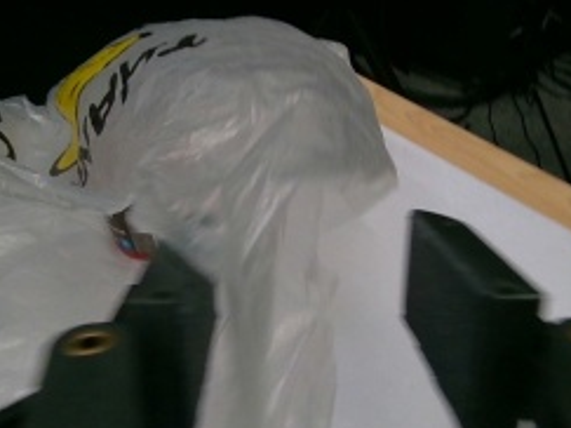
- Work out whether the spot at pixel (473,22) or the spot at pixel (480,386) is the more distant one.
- the spot at pixel (473,22)
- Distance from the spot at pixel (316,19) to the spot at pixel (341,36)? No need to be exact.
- 0.1 meters
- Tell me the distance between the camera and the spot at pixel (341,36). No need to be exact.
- 1.5 meters
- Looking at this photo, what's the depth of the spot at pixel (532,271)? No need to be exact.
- 0.3 meters
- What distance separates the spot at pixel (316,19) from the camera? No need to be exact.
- 1.5 meters
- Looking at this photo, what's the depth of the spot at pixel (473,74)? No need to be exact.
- 1.6 meters
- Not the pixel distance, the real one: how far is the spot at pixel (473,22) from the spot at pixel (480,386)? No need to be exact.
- 1.6 meters
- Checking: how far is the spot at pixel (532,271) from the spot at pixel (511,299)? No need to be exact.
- 0.3 meters
